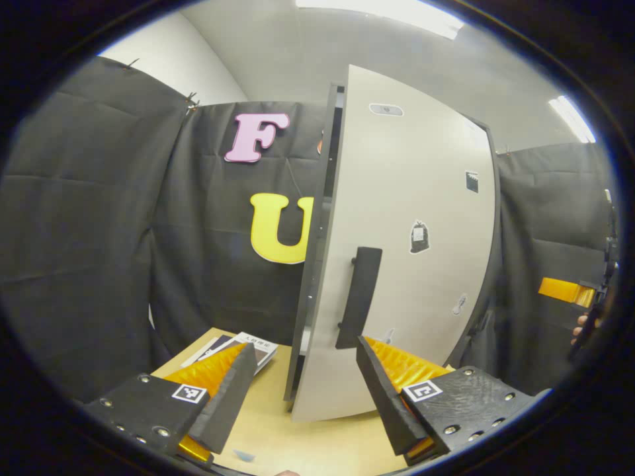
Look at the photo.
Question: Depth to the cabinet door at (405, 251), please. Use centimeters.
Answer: approximately 34 cm

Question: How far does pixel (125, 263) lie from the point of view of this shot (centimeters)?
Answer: approximately 64 cm

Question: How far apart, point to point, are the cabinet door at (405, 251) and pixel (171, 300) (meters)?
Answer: approximately 1.05 m

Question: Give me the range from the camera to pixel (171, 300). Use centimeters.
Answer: approximately 82 cm

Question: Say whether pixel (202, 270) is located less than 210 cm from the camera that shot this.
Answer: yes

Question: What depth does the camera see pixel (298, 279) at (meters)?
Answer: approximately 0.87 m

